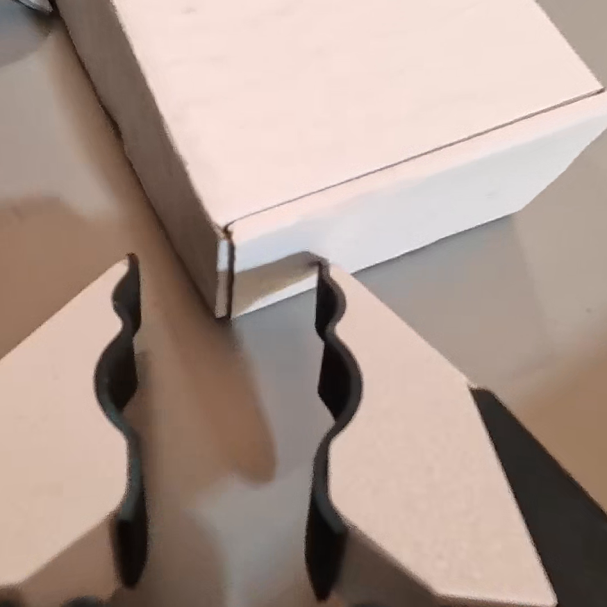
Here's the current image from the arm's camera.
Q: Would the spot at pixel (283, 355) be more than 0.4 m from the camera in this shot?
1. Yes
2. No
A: 2
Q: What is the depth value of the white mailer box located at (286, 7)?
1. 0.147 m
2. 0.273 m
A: 1
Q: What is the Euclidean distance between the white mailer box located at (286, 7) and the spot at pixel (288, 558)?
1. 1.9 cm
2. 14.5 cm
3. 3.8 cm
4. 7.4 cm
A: 2
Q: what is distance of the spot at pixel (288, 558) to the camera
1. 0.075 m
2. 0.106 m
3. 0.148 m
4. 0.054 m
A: 3
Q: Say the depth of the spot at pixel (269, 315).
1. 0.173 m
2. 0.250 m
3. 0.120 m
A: 1
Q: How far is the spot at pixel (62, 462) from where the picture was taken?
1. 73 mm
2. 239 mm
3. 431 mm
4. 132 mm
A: 1
